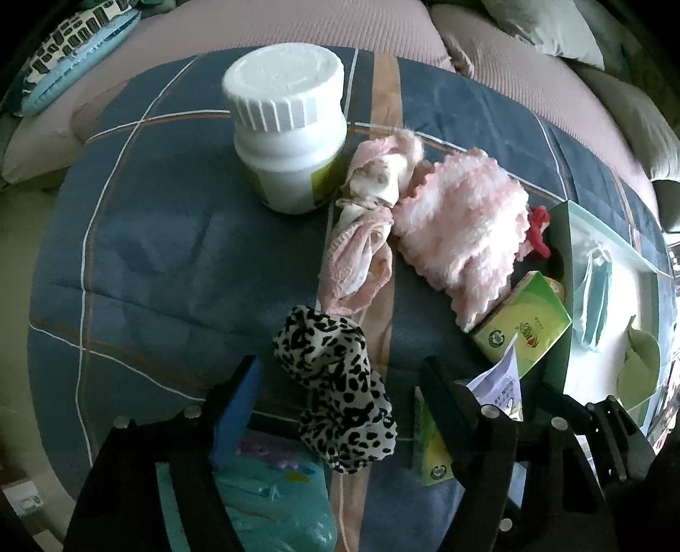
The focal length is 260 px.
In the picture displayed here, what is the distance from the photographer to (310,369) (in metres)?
0.115

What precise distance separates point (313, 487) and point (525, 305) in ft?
0.495

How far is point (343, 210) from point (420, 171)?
49mm

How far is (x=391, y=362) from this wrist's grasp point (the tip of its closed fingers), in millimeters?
37

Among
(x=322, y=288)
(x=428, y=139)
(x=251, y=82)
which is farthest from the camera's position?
(x=428, y=139)

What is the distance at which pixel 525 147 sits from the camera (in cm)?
18.2

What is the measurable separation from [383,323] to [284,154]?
0.106 metres

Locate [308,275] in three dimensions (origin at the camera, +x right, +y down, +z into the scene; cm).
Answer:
(-1.8, -0.9, 15.2)

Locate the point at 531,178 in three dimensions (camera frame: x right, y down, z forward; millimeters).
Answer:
(179, -106, 176)

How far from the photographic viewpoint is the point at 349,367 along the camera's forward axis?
105mm

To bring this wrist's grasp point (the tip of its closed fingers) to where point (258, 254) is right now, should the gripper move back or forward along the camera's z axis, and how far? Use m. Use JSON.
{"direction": "forward", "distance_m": 0.020}

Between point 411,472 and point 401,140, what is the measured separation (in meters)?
0.197

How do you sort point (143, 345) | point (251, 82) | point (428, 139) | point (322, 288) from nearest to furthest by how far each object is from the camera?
point (251, 82)
point (322, 288)
point (143, 345)
point (428, 139)

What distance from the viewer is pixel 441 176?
0.394 ft

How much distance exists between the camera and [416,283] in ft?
0.512

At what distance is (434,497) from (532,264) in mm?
190

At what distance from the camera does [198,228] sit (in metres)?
0.149

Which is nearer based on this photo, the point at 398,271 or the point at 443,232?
the point at 443,232

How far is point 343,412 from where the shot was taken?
0.103 metres

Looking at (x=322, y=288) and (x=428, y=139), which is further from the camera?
(x=428, y=139)

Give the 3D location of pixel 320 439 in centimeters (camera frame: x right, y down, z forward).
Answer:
(-0.9, 7.3, 11.4)

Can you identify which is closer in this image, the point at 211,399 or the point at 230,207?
the point at 211,399

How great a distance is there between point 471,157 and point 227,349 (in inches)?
7.25

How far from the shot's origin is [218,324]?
0.470ft

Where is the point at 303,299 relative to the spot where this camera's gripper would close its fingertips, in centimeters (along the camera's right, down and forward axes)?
(-2.0, -3.0, 1.9)

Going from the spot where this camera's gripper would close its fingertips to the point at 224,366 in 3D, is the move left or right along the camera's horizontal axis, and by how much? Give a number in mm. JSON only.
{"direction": "left", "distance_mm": 68}

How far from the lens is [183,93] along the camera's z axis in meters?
0.165
